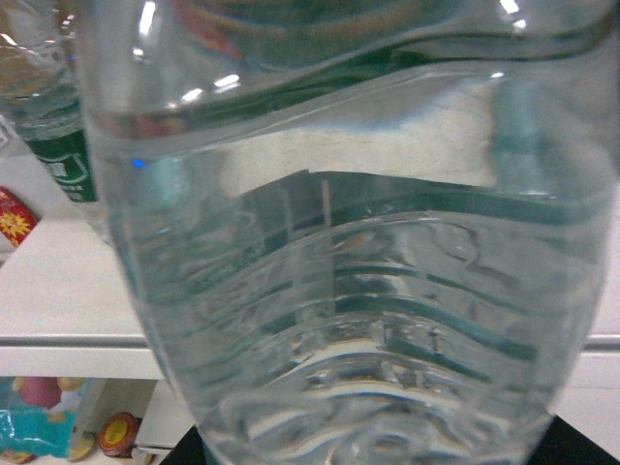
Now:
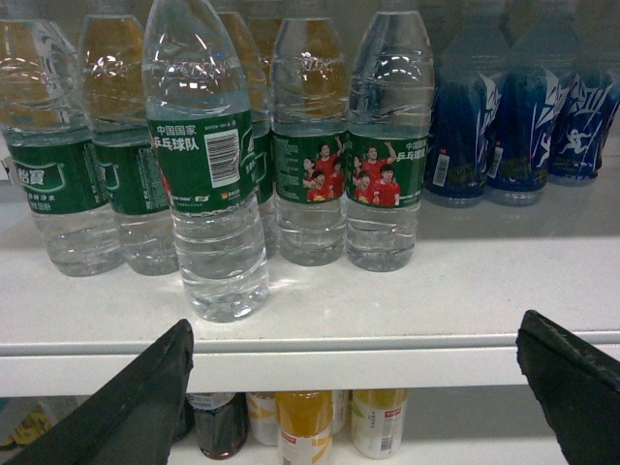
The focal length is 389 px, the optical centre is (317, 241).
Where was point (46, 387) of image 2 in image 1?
[109, 364]
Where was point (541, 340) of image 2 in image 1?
on the gripper
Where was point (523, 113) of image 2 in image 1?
out of view
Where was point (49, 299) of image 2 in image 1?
[102, 278]
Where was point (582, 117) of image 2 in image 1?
out of view
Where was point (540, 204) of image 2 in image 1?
out of view
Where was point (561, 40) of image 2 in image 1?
out of view
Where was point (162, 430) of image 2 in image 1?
on the gripper
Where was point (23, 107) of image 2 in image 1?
[19, 101]
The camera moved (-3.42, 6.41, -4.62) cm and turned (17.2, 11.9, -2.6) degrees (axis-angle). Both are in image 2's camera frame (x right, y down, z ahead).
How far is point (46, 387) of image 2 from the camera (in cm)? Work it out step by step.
Match in image 1: (109, 364)
Lens distortion: small
With the camera's turn undone = (109, 364) rotated by (-17.2, -11.9, 2.6) degrees = (-73, 532)
Shift in y = 532 − 387 = 145 px
Pixels from centre = 532 − 241 = 291 px
Depth = (focal length × move down − pixels from centre × move ahead) / shift = (389 × 6.41 − 291 × (-4.62)) / 145 = (2493.49 − (-1344.42)) / 145 = 3837.91 / 145 = 26.5 cm
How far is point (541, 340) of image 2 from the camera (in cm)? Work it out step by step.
Match in image 1: it moves with the camera, so can't triangulate
Depth by eye ≈ 9.0 cm
